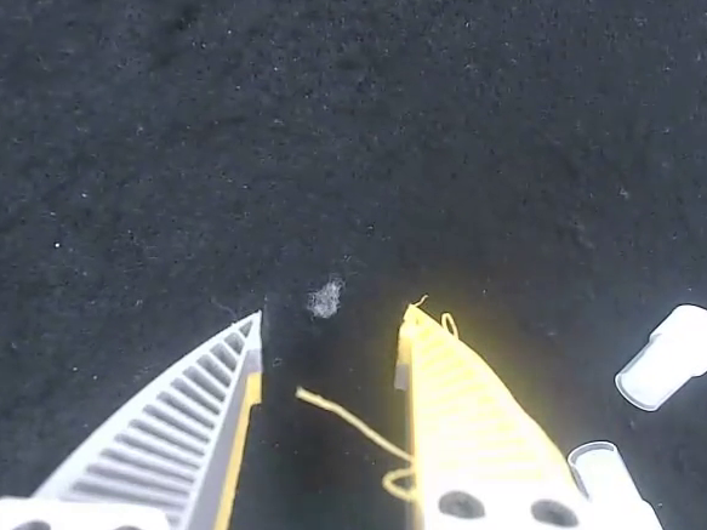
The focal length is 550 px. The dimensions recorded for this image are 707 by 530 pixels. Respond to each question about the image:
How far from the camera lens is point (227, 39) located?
0.167m

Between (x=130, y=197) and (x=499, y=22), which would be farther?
(x=499, y=22)

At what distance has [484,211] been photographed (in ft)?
0.650

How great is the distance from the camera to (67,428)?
14.6cm

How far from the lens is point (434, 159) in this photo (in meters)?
0.192

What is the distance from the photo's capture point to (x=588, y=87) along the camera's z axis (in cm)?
21.8

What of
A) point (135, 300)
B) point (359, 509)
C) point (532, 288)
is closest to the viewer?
point (135, 300)

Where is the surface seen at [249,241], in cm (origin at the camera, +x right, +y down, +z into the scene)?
(-3.2, -0.7, 16.6)

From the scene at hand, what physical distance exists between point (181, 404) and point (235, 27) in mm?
124

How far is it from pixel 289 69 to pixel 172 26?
37mm

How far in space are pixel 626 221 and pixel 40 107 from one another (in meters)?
0.207

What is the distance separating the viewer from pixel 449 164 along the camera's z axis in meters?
0.194

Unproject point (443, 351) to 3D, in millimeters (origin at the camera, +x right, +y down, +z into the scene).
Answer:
(20, 19, 122)

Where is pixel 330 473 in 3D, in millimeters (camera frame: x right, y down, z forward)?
(-7, 65, 173)

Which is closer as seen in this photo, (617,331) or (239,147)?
(239,147)

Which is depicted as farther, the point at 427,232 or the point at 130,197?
the point at 427,232

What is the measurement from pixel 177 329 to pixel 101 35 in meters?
0.087

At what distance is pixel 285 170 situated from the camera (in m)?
0.172

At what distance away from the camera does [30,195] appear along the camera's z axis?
14.5cm

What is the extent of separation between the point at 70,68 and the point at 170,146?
0.034 m

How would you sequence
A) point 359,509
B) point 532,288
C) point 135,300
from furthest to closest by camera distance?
point 532,288 > point 359,509 > point 135,300

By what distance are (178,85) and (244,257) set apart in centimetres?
5.5

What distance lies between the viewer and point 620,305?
0.217 m
